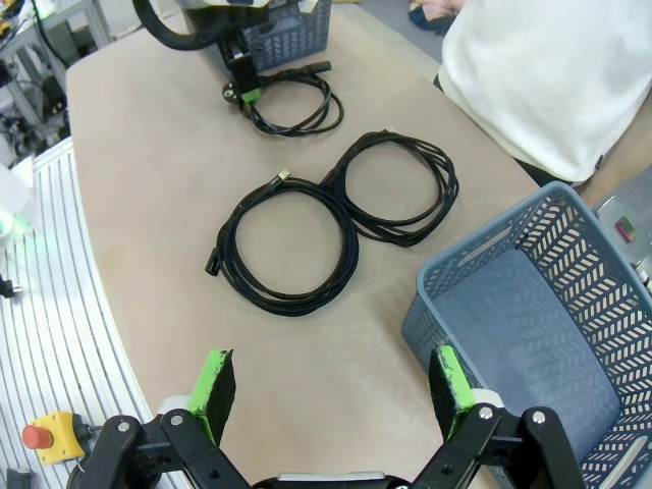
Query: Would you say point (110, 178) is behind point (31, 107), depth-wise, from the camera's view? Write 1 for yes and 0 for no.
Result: 0
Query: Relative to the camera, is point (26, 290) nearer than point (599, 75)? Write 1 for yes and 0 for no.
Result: 0
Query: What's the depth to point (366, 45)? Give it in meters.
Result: 0.636 metres.
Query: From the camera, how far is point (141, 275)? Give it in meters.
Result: 0.418 metres.
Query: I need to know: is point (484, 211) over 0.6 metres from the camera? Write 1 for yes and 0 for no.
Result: 0
